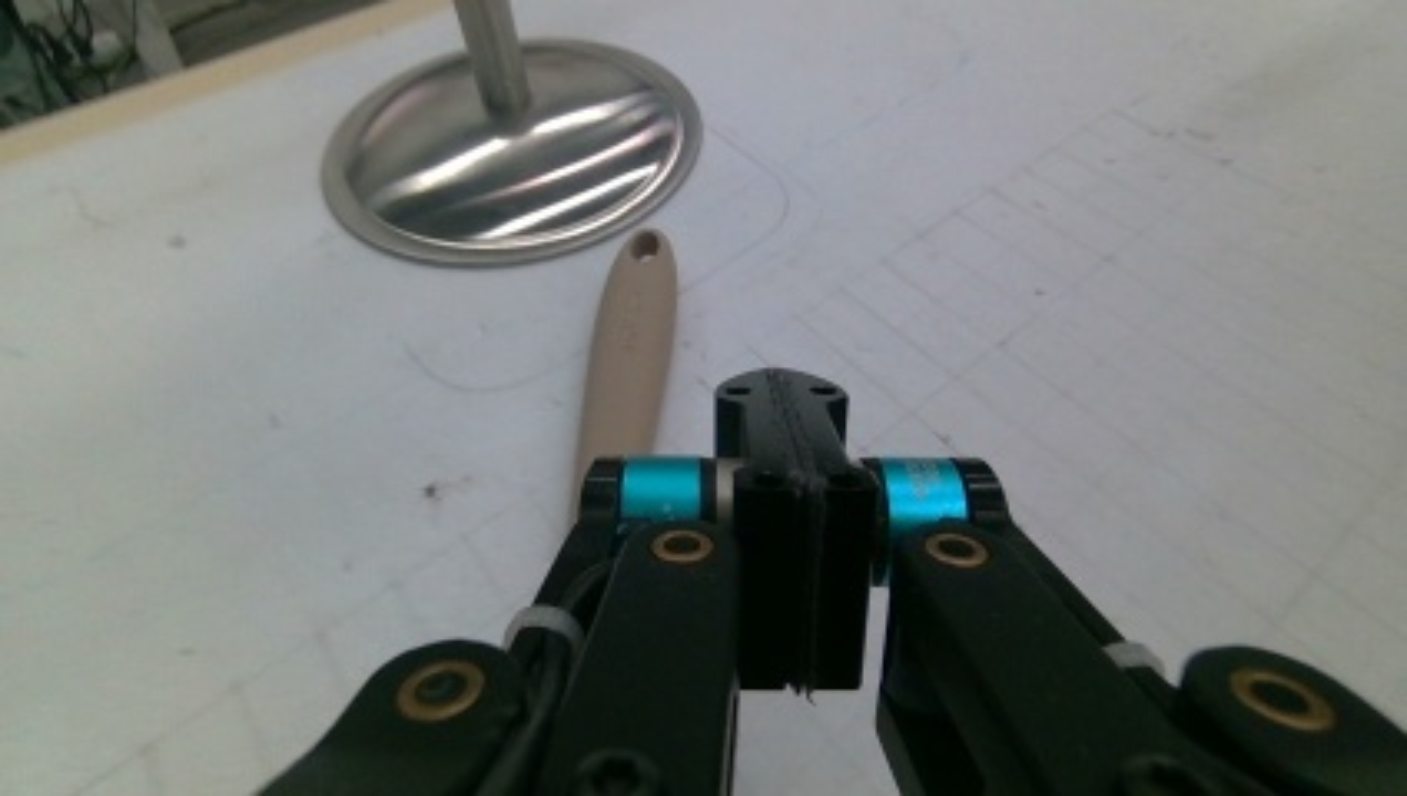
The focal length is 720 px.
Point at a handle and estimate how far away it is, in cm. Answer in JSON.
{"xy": [625, 353], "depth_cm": 20.7}
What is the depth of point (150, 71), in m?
1.426
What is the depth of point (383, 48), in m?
0.338
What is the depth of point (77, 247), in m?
0.260
